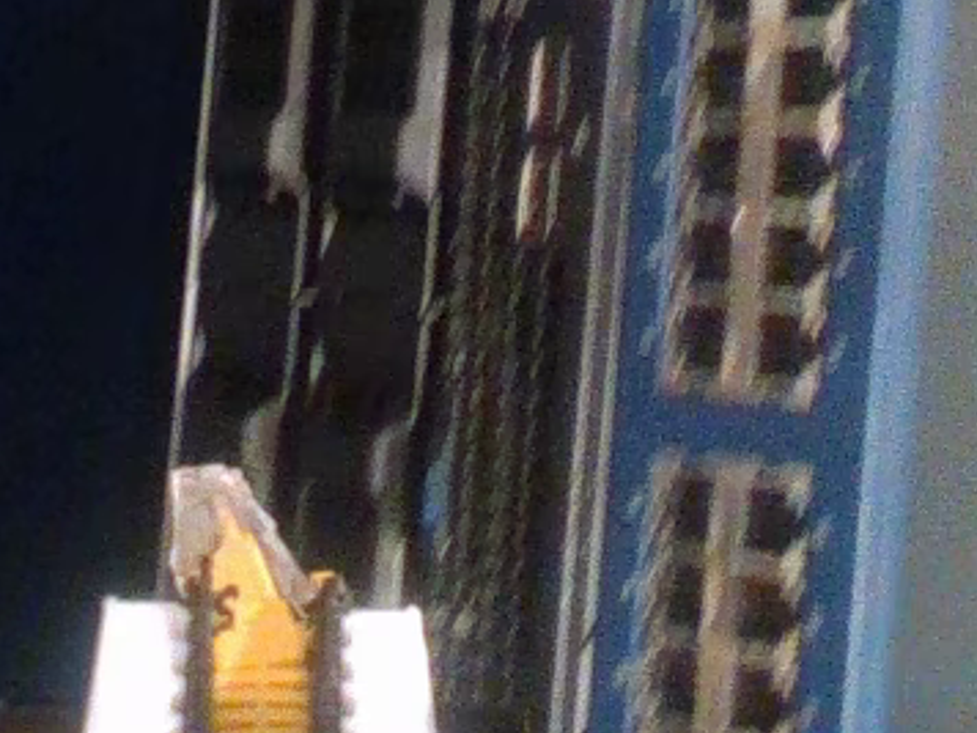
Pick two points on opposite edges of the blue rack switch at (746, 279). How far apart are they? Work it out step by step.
Real size ≈ 4.6 cm
Opposite edges: (624, 268), (920, 295)
Size in the image = √((920 − 624)² + (295 − 268)²) = 297 px
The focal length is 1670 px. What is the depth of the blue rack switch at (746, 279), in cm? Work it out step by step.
Depth = focal length × real size ÷ size in the image = 1670 × 4.6 ÷ 297 = 25.9 cm
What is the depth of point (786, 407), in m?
0.27
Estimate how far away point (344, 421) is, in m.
0.30
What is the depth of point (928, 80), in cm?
26.6
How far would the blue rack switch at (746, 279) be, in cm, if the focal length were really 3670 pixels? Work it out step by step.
Depth = focal length × real size ÷ size in the image = 3670 × 4.6 ÷ 297 = 56.8 cm
